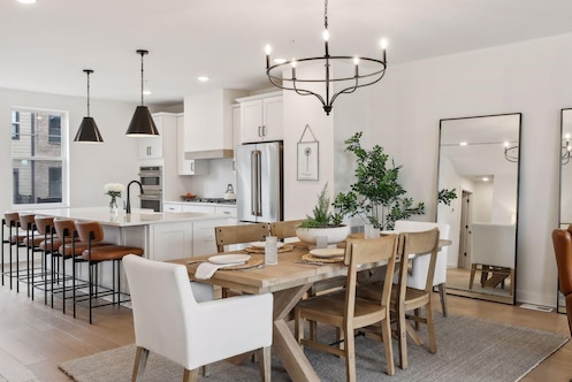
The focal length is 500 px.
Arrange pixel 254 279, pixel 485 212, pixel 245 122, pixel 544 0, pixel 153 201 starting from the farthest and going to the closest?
pixel 153 201 > pixel 245 122 > pixel 485 212 > pixel 544 0 > pixel 254 279

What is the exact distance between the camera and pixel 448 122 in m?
5.16

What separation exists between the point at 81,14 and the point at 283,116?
2.65 metres

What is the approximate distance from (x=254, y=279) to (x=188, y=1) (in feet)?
7.21

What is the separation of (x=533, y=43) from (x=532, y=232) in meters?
1.78

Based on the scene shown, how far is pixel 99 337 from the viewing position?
392cm

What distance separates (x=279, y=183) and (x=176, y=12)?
2.69 metres

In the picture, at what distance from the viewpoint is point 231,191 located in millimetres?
7548

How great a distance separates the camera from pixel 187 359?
91.2 inches

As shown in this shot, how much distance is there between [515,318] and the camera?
423 centimetres

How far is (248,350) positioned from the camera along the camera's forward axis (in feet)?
8.26

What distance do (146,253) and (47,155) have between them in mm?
4004

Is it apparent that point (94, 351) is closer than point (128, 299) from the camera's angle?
Yes

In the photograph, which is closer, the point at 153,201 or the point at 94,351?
the point at 94,351

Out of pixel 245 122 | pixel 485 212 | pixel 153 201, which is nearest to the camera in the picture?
pixel 485 212

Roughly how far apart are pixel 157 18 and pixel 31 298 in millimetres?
3148

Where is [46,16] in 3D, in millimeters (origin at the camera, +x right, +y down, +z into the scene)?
(-1868, -1366, 3975)

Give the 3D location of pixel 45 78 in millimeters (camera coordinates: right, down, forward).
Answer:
(-3050, -1429, 6481)

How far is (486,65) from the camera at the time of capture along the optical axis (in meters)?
4.84

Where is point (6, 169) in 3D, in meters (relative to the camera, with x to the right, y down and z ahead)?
(-3.96, -0.31, 7.30)

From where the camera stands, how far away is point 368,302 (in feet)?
10.2

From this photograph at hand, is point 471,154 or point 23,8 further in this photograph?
point 471,154

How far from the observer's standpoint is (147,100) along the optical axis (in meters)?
8.28
